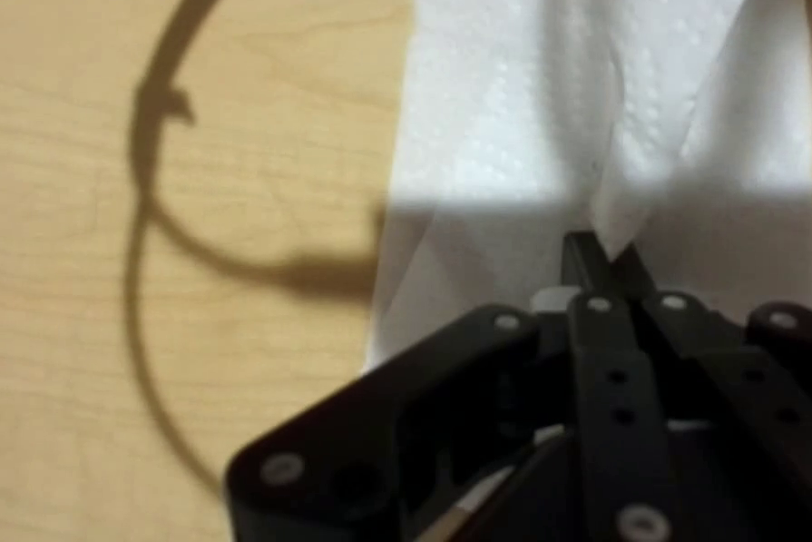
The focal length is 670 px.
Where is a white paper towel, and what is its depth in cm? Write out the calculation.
Position in the image: (565, 44)
Opposite edges: (400, 129), (807, 112)
Span in the image = √((807 - 400)² + (129 - 112)²) = 407 px
True span ≈ 10.5 cm
Distance from the camera = focal length · true span / span in the image = 670 · 10.5 / 407 = 17.3 cm
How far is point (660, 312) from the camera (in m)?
0.127
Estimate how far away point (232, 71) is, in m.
0.195
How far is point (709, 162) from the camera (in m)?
0.176
